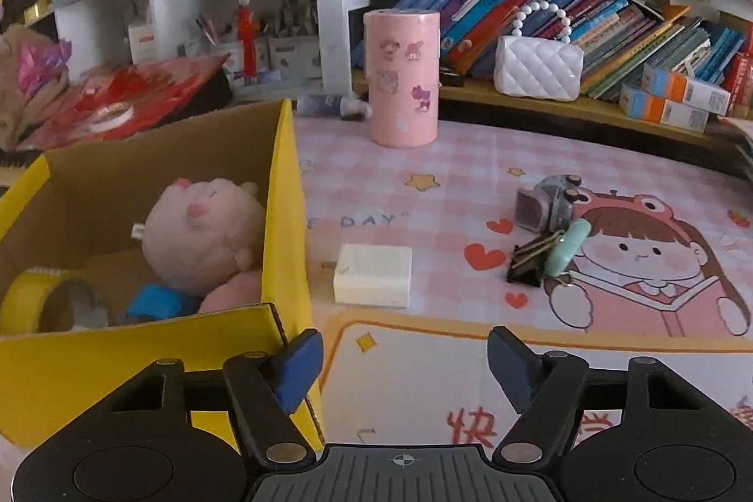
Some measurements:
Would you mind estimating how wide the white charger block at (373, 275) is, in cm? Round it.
about 5cm
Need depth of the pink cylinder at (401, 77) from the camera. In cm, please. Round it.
about 42cm
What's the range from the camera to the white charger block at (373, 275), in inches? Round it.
about 11in
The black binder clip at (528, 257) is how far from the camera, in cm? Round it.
about 30cm
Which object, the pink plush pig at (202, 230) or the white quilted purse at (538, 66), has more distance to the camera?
the white quilted purse
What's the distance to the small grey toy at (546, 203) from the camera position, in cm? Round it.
about 33cm
